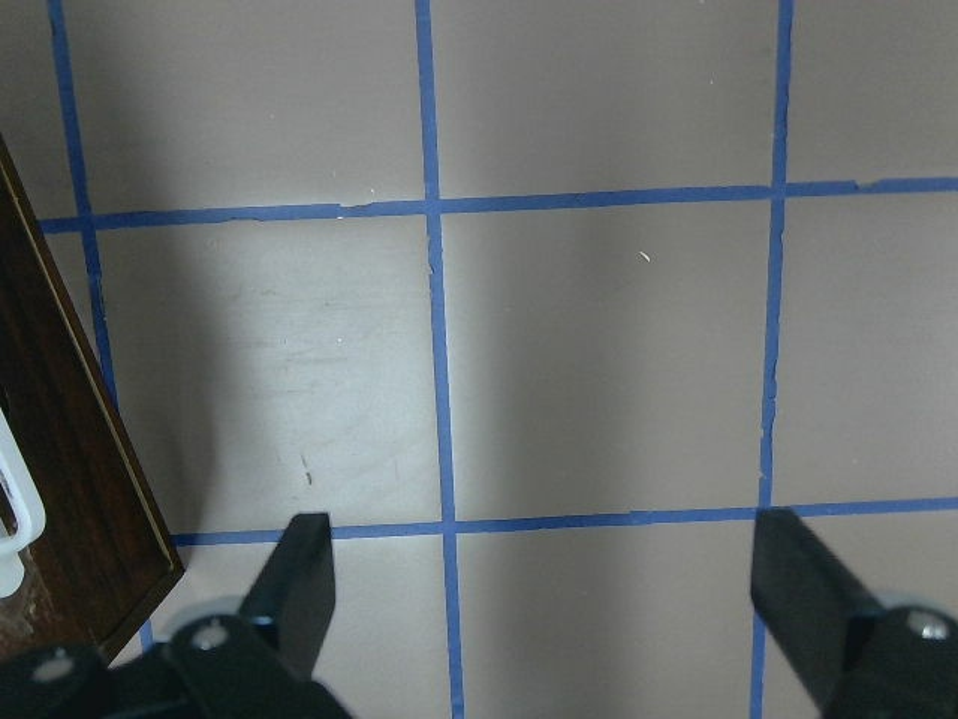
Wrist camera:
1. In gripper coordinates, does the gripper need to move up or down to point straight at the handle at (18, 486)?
down
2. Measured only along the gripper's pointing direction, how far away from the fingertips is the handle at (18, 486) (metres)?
0.166
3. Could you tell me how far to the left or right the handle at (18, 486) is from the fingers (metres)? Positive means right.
-0.246
